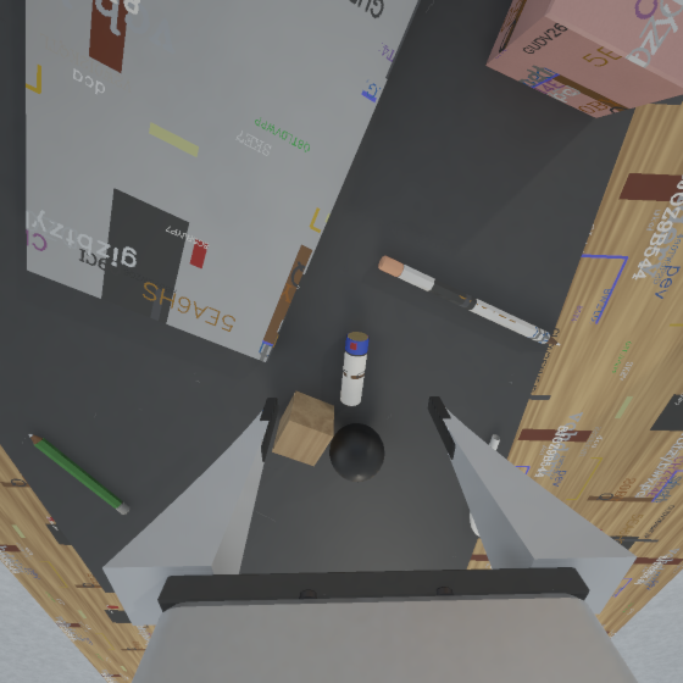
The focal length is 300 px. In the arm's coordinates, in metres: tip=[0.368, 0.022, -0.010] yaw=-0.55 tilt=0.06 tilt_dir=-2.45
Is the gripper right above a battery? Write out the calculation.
Battery: pixel (354, 367)
Spot straight below the gripper: (351, 372)
Offset right in the image ≈ 0.002 m
Offset up in the image ≈ 0.003 m
Image right, in the arm's axes = (cos(yaw), sin(yaw)) = (cos(-0.55), sin(-0.55)) = (0.853, -0.523)
Image up, in the arm's axes = (-sin(yaw), cos(yaw)) = (0.523, 0.853)
Move = offset right × image right + offset up × image up = 0.002 × (0.853, -0.523) + 0.003 × (0.523, 0.853) = (0.003, 0.002) m
New position = tip + move = (0.368, 0.022) + (0.003, 0.002) = (0.371, 0.024) m
Length of the move = √(0.003² + 0.002²) = 0.004 m
Lined up (within 0.02 m)? 0.004 < 0.02, so yes
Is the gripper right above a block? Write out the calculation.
Block: pixel (305, 428)
Spot straight below the gripper: (351, 372)
Offset right in the image ≈ -0.030 m
Offset up in the image ≈ -0.032 m
Image right, in the arm's axes = (cos(yaw), sin(yaw)) = (cos(-0.55), sin(-0.55)) = (0.853, -0.523)
Image up, in the arm's axes = (-sin(yaw), cos(yaw)) = (0.523, 0.853)
Move = offset right × image right + offset up × image up = -0.030 × (0.853, -0.523) + (-0.032) × (0.523, 0.853) = (-0.042, -0.012) m
New position = tip + move = (0.368, 0.022) + (-0.042, -0.012) = (0.326, 0.010) m
Length of the move = √((-0.042)² + (-0.012)²) = 0.044 m
Lined up (within 0.02 m)? 0.044 ≥ 0.02, so no
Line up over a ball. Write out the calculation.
Ball: pixel (356, 453)
Spot straight below the gripper: (351, 372)
Offset right in the image ≈ 0.004 m
Offset up in the image ≈ -0.050 m
Image right, in the arm's axes = (cos(yaw), sin(yaw)) = (cos(-0.55), sin(-0.55)) = (0.853, -0.523)
Image up, in the arm's axes = (-sin(yaw), cos(yaw)) = (0.523, 0.853)
Move = offset right × image right + offset up × image up = 0.004 × (0.853, -0.523) + (-0.050) × (0.523, 0.853) = (-0.023, -0.045) m
New position = tip + move = (0.368, 0.022) + (-0.023, -0.045) = (0.345, -0.023) m
Length of the move = √((-0.023)² + (-0.045)²) = 0.051 m
Lined up to begin with (within 0.02 m)? 0.051 ≥ 0.02, so no
